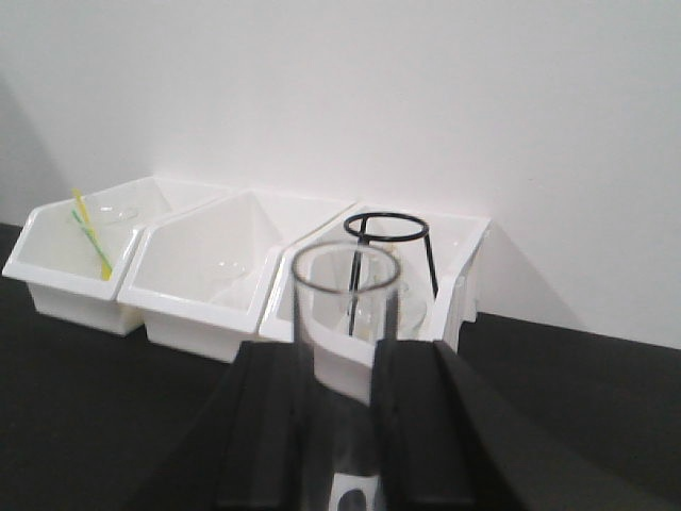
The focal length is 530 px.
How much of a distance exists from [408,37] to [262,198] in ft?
0.86

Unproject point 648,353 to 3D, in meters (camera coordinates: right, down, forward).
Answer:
(0.307, 0.115, 0.530)

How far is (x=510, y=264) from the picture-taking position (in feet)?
1.92

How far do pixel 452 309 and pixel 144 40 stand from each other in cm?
53.3

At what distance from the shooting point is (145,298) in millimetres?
499

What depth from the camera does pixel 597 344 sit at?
0.55 metres

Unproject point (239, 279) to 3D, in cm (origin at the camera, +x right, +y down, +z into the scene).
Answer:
(-12.7, 5.2, 67.0)

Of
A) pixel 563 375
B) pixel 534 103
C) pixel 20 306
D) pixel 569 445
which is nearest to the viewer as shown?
pixel 569 445

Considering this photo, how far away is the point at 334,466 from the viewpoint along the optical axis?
0.10m

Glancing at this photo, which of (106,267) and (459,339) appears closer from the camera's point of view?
(459,339)

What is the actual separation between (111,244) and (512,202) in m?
0.47

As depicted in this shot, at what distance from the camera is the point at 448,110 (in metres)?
0.56

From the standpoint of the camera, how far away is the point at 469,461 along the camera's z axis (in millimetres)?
77

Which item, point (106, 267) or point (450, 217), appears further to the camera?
point (106, 267)

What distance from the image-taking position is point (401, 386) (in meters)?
0.09

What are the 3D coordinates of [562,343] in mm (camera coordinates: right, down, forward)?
(229, 108, 547)

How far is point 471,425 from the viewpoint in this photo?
7.9 cm

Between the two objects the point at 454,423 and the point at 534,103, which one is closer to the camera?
the point at 454,423

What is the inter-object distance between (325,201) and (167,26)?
0.981 feet

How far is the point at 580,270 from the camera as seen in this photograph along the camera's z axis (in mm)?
558

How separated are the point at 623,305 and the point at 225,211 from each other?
1.475ft

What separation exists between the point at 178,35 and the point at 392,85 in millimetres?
289

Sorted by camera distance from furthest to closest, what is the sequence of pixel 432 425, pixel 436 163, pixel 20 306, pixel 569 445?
1. pixel 20 306
2. pixel 436 163
3. pixel 569 445
4. pixel 432 425
